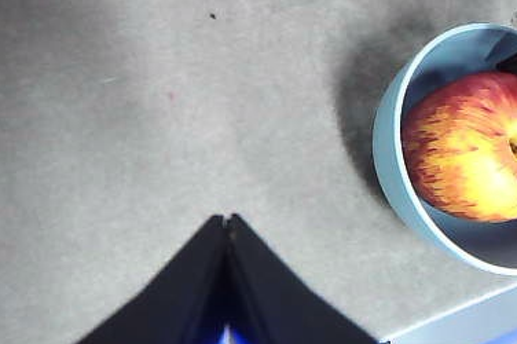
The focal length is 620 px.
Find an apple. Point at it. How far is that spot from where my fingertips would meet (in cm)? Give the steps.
Where the fingertips would meet: pixel (224, 234), depth ≈ 13.3 cm
Apple: pixel (487, 138), depth ≈ 28.6 cm
Forward = object depth − fingertip depth = 28.6 − 13.3 = 15.3 cm
Right of the fingertips ≈ 12.0 cm
Down from the fingertips ≈ -1.3 cm
Total distance = √(forward² + right² + down²) = √(15.3² + 12.0² + (-1.3)²) = 19.5 cm
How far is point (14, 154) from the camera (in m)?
0.28
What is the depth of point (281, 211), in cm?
31.6
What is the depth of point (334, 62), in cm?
34.4
